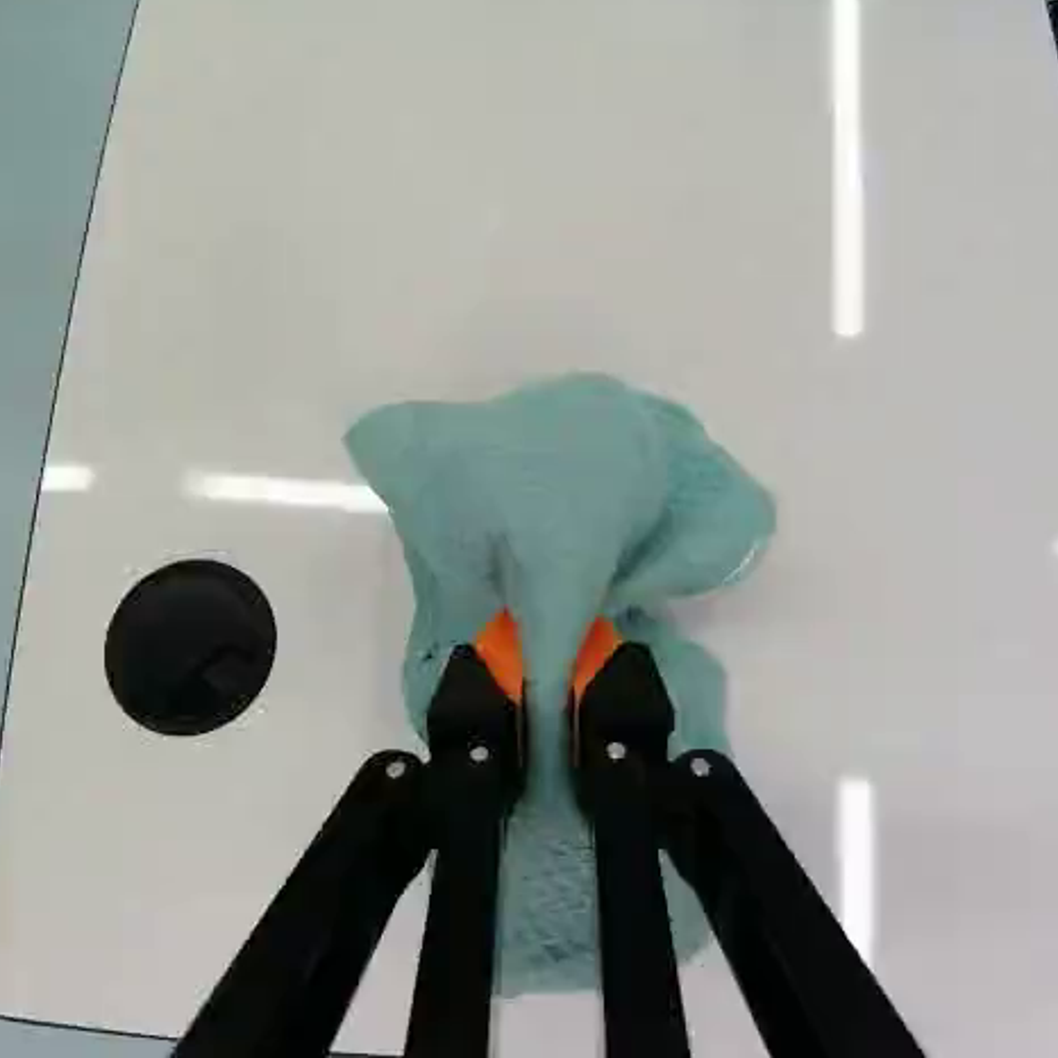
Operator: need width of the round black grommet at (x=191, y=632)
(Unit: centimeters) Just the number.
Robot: 9.1
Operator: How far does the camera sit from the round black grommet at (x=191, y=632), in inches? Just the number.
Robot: 11.1
